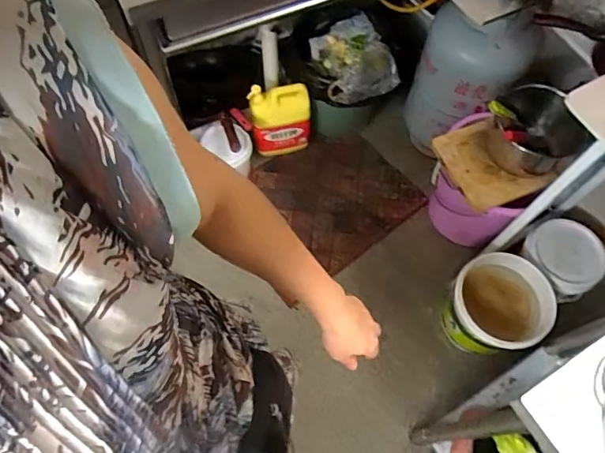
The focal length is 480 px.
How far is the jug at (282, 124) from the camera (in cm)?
164.5
